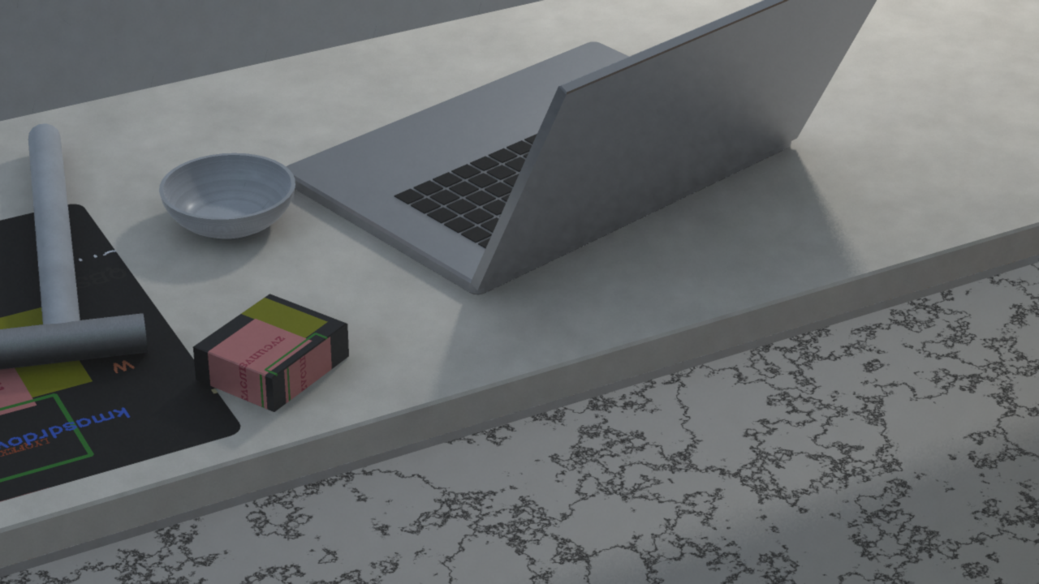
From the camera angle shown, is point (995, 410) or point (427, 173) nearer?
point (427, 173)

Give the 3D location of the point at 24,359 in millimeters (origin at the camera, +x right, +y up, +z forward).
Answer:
(-331, -45, 1535)

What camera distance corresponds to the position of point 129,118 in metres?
1.853

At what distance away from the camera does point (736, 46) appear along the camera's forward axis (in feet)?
5.210

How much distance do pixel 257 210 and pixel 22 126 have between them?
0.248m

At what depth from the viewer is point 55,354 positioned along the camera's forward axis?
5.047 ft

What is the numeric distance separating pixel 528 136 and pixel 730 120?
0.188 m

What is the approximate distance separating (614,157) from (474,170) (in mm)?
187

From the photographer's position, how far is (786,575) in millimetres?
2346

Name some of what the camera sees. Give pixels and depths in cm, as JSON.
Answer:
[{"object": "box", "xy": [271, 352], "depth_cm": 151.3}, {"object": "hammer", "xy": [60, 279], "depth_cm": 159.5}]

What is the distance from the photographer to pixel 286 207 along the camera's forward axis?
168.7cm

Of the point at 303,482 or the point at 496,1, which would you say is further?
the point at 303,482

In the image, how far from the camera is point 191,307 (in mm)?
1612

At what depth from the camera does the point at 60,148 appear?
1.773 meters

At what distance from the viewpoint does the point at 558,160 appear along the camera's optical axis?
5.038ft

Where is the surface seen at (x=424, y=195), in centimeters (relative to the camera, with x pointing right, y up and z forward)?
(-7.2, 7.2, 172.4)

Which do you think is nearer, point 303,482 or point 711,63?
point 711,63

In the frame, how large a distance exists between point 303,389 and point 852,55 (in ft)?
2.176
